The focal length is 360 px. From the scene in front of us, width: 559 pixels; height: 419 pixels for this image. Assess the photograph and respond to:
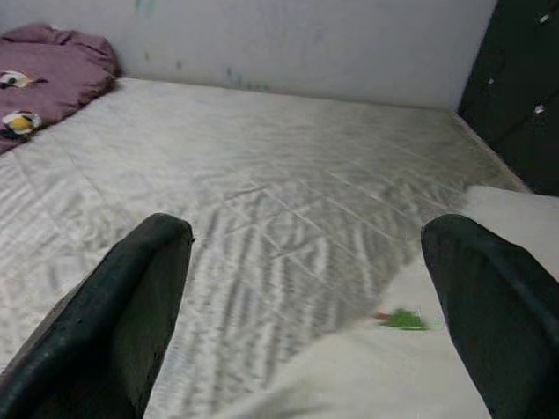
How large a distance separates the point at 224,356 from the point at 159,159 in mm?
532

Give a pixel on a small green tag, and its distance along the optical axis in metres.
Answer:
(404,319), 0.349 metres

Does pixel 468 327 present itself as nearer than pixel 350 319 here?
Yes

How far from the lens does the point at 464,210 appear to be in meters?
0.598

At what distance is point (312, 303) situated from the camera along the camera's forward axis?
0.525 m

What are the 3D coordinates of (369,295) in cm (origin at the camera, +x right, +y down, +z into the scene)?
(13.6, 13.0, 54.5)

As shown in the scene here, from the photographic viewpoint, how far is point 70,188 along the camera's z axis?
2.338 ft

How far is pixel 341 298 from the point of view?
0.535 metres

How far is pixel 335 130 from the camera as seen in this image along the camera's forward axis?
1.046 metres

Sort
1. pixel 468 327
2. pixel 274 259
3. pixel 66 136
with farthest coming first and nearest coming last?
pixel 66 136 > pixel 274 259 > pixel 468 327

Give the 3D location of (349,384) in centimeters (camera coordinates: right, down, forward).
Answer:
(5.9, 14.9, 30.8)

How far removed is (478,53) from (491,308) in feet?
4.388

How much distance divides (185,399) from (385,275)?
347mm

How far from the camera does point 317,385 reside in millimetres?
318

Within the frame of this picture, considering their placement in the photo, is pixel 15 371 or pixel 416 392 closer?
pixel 15 371

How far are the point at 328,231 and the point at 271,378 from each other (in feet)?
0.987

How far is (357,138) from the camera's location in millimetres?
1010

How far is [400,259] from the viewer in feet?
2.027
